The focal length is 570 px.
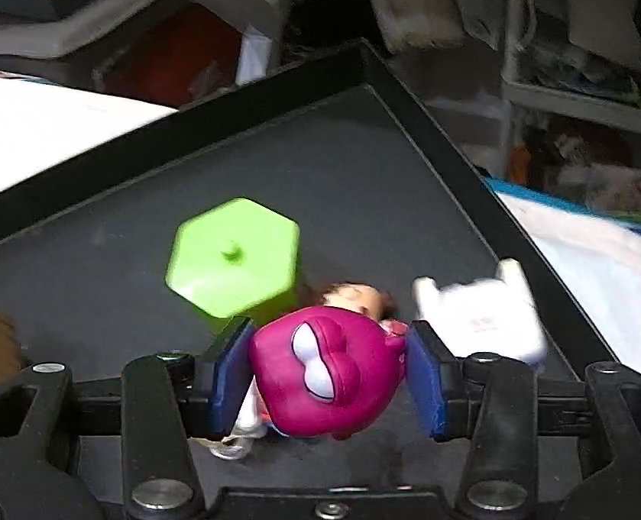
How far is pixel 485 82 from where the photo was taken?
74.2 centimetres

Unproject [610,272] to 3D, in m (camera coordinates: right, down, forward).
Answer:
(0.128, 0.008, 0.230)

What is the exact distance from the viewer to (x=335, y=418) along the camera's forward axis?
0.119 metres

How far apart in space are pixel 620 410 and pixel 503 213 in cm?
16.7

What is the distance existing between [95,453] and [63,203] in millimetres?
153

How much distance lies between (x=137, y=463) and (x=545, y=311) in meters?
0.198

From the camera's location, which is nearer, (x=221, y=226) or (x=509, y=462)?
(x=509, y=462)

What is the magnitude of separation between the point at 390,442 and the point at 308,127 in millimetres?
184

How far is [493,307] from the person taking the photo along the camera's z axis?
19.8cm

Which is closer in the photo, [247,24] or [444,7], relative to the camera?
[444,7]

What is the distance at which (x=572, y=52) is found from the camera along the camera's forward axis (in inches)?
22.05

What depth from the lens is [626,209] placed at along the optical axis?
0.515m

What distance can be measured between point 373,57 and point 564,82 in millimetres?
362

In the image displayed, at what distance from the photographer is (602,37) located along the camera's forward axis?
55.8 cm

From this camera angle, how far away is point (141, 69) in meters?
0.643

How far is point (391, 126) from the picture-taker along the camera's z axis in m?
0.310

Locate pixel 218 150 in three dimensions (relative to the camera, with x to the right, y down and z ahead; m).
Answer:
(-0.059, -0.063, 0.321)

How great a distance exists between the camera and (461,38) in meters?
0.566

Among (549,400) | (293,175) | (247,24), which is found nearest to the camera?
(549,400)

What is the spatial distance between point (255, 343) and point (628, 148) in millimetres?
677

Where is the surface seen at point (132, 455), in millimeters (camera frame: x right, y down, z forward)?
(-24, 26, 68)

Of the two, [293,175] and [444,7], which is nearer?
[293,175]

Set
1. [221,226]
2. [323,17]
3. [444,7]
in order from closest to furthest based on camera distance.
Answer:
[221,226], [444,7], [323,17]
